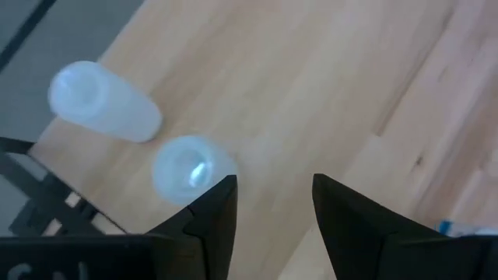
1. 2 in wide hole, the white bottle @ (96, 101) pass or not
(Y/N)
Y
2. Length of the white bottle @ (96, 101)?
About 2.5 in
